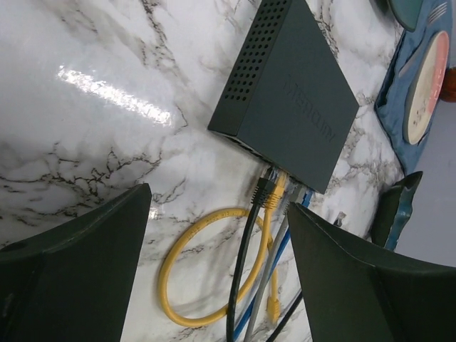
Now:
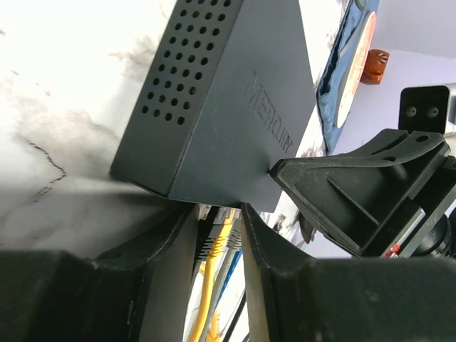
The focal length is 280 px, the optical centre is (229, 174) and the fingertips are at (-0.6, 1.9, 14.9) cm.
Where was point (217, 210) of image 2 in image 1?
[271, 171]
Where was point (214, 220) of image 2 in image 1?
[269, 177]
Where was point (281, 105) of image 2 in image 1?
[317, 102]
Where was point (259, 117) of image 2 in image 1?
[298, 106]
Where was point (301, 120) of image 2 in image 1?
[343, 119]
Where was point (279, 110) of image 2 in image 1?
[316, 106]
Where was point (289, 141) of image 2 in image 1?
[332, 133]
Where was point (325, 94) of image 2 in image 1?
[382, 106]
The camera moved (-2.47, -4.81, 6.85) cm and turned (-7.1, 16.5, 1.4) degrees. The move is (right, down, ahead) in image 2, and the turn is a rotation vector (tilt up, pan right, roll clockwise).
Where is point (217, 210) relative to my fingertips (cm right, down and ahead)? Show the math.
In image 1: (271, 171)
Lens distortion: small
Corrected for the turn = (271, 171) rotated by (7.1, -16.5, -1.4) degrees = (189, 136)
Disparity in y = 136 - 210 = -74 px
Pixels from centre = 136 - 174 = -38 px
Depth = (focal length × move down - pixels from centre × move ahead) / disparity = (280 × (-4.81) - (-38) × 6.85) / (-74) = (-1346.8 - (-260.3)) / (-74) = -1086.5 / (-74) = 14.7 cm
Right of the camera = (x - centre x) × depth / focal length = (217 - 229) × 14.7 / 280 = -0.6 cm
Down from the camera = (y - centre y) × depth / focal length = (210 - 174) × 14.7 / 280 = 1.9 cm
Offset = (right, down, depth) - fingertips = (-0.6, 1.9, 14.7) - (-0.6, 1.9, 14.9) = (0.0, 0.0, -0.2) cm
Between the fingers? yes
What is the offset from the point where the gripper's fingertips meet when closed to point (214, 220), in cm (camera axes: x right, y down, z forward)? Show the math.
In image 1: (269, 177)
Lens distortion: small
Corrected for the turn = (269, 177) rotated by (7.1, -16.5, -1.4) degrees = (187, 142)
Disparity in y = 142 - 220 = -78 px
Pixels from centre = 142 - 174 = -32 px
Depth = (focal length × move down - pixels from centre × move ahead) / disparity = (280 × (-4.81) - (-32) × 6.85) / (-78) = (-1346.8 - (-219.2)) / (-78) = -1127.6 / (-78) = 14.5 cm
Right of the camera = (x - centre x) × depth / focal length = (214 - 229) × 14.5 / 280 = -0.8 cm
Down from the camera = (y - centre y) × depth / focal length = (220 - 174) × 14.5 / 280 = 2.4 cm
Offset = (right, down, depth) - fingertips = (-0.8, 2.4, 14.5) - (-0.6, 1.9, 14.9) = (-0.2, 0.5, -0.4) cm
Between the fingers? yes
